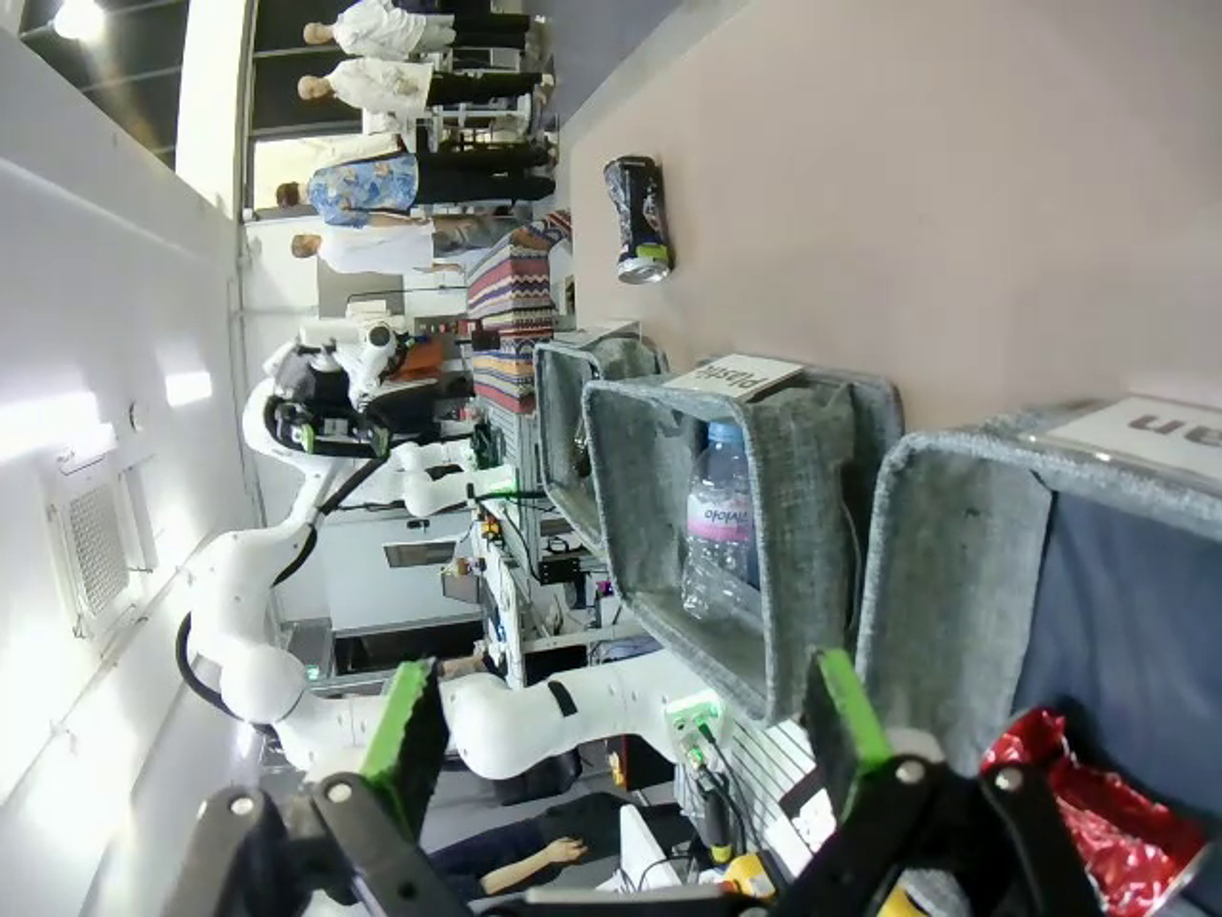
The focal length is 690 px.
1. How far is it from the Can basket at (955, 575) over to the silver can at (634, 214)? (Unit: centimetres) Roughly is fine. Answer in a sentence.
The silver can at (634, 214) lies at a distance from the Can basket at (955, 575) of about 49 cm.
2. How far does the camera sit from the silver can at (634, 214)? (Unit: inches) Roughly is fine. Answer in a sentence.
The z-distance from the camera to the silver can at (634, 214) is 26 in.
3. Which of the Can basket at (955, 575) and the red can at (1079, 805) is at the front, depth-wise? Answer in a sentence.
Of the red can at (1079, 805) and the Can basket at (955, 575), the one nearer the lens is the red can.
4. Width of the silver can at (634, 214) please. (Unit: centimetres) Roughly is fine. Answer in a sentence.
The silver can at (634, 214) measures 5 cm across.
